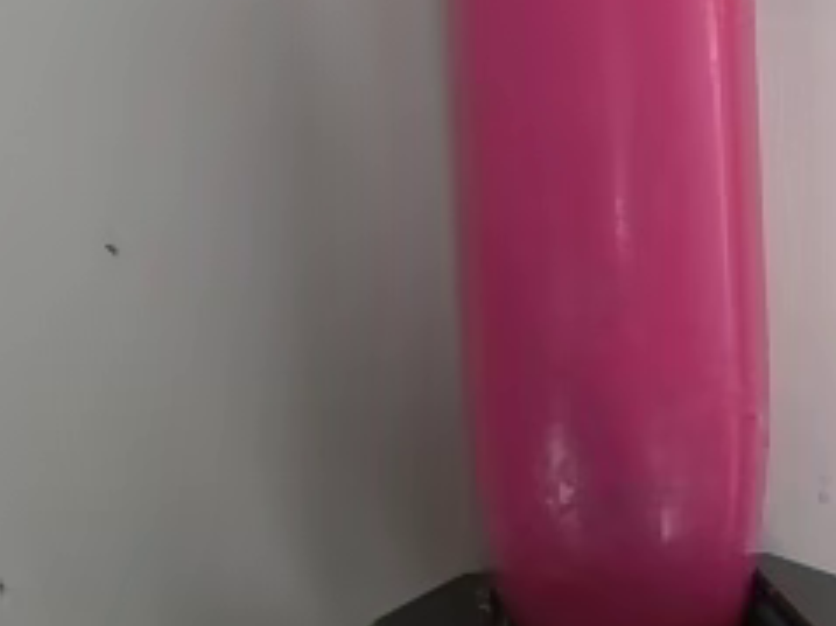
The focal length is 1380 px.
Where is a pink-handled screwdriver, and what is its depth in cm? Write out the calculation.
Position in the image: (610, 166)
Endpoints: (479, 479), (759, 468)
Apparent size = √((759 - 479)² + (479 - 468)²) = 280 px
Physical size ≈ 1.8 cm
Distance = focal length × physical size / apparent size = 1380 × 1.8 / 280 = 8.9 cm
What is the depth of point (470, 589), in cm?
9.0
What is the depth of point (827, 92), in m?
0.107
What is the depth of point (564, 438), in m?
0.087
